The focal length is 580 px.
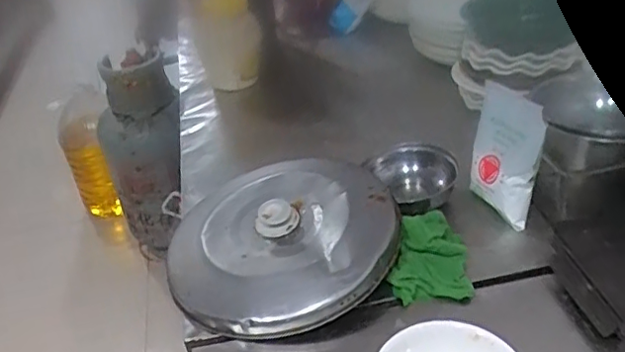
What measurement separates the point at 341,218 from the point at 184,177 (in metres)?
0.37

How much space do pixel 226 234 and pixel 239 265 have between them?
55mm

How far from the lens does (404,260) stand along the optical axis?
0.77 metres

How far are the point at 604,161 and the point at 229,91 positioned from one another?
833 mm

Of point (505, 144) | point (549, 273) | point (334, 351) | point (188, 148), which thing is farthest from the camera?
point (188, 148)

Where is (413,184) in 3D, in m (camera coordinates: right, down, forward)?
(0.166, 0.014, 0.957)

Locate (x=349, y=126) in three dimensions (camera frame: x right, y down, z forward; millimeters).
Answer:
(80, -107, 1252)

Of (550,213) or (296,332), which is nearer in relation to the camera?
(296,332)

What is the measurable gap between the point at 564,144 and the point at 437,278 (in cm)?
30.4

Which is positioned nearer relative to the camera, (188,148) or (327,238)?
(327,238)

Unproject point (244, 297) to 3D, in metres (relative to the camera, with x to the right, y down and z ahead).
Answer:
(-0.084, 0.151, 0.727)

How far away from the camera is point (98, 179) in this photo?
8.291ft

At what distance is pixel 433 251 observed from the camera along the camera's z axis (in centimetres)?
76.9

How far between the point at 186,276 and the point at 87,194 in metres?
2.12

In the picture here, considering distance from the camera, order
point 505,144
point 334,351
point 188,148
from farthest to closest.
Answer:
point 188,148
point 505,144
point 334,351

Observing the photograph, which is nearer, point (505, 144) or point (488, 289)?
point (488, 289)

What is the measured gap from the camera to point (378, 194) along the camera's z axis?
80.1 centimetres

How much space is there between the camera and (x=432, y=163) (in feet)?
3.06

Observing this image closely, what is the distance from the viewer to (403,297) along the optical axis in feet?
2.41

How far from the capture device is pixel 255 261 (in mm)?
760

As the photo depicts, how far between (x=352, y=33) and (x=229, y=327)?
1.14 metres

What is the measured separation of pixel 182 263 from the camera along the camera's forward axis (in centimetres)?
79.5

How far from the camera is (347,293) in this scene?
2.269 feet
